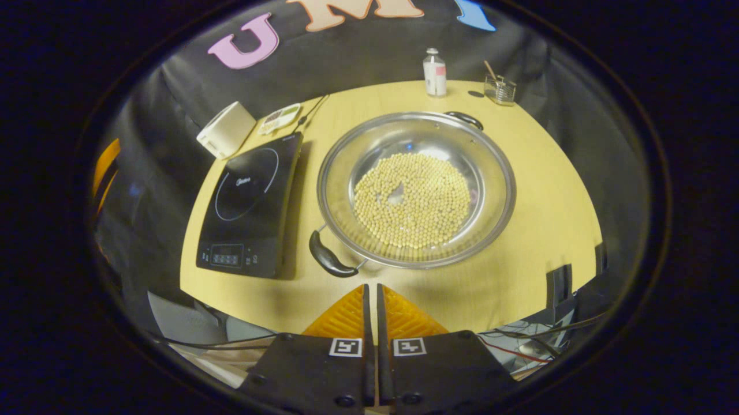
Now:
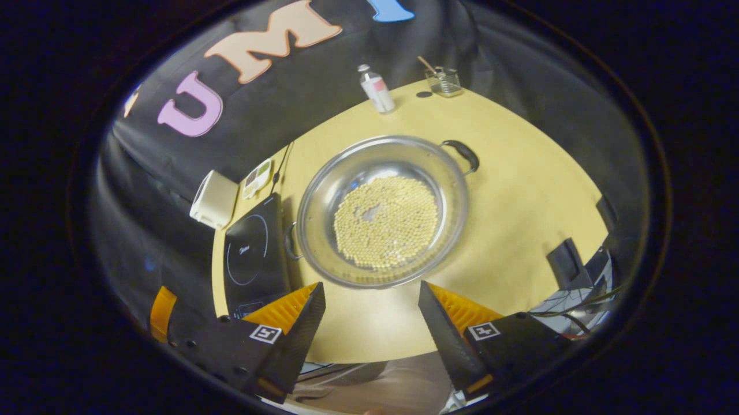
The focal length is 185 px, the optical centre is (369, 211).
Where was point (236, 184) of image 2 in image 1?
[255, 120]
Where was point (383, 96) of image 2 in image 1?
[440, 81]
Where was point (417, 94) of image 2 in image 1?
[468, 92]
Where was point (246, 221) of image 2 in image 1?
[254, 154]
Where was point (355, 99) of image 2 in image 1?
[409, 76]
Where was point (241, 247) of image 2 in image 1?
[240, 178]
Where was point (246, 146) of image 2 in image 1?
[281, 87]
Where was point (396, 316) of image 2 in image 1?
hidden
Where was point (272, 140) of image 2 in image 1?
[309, 88]
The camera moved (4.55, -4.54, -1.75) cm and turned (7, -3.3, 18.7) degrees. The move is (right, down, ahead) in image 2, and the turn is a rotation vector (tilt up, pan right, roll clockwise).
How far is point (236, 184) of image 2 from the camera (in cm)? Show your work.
Same point in image 1: (255, 120)
Lens distortion: too large to triangulate
Depth by eye ≈ 68.3 cm
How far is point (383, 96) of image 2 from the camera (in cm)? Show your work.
Same point in image 1: (440, 81)
Lens distortion: too large to triangulate
Depth by eye ≈ 41.8 cm
